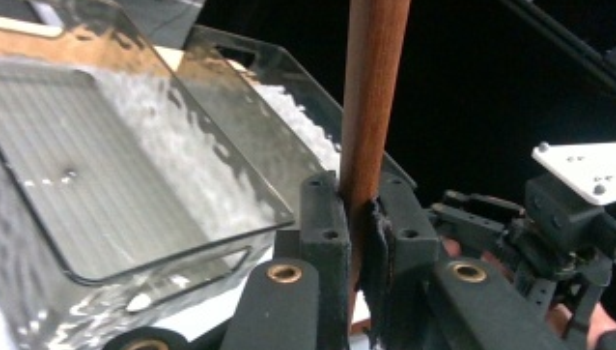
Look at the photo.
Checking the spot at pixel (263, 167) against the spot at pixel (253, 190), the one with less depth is the spot at pixel (253, 190).
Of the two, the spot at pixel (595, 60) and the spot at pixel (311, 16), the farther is the spot at pixel (311, 16).
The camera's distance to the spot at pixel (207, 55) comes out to 0.436 m.
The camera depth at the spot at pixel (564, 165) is 0.236 m.
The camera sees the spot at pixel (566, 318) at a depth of 0.235 m.
